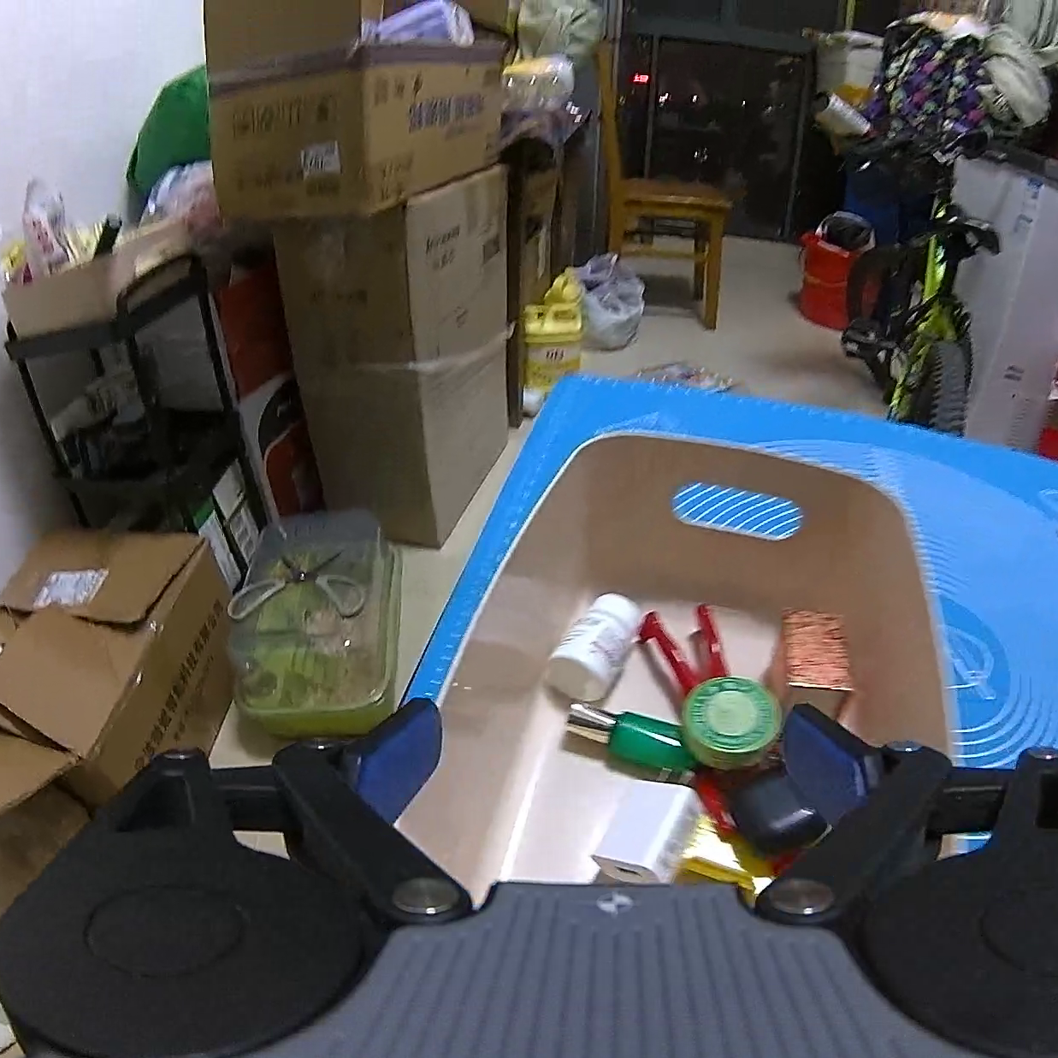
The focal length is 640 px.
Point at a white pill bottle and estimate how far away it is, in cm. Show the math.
Pixel: (596, 647)
Opposite edges: (564, 697), (629, 600)
Size in pixels = sqrt((629 - 564)**2 + (697 - 600)**2) = 117 px
Real size ~ 7.0 cm
Depth = focal length * real size / size in pixels = 640 * 7.0 / 117 = 38.3 cm
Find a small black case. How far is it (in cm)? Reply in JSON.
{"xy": [778, 818], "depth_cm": 27.0}
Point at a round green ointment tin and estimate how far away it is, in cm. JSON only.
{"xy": [731, 719], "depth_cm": 30.9}
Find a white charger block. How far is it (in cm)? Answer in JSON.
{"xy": [646, 835], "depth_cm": 26.1}
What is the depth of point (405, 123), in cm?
64.7
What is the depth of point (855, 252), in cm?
184.1
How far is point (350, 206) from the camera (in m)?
0.648
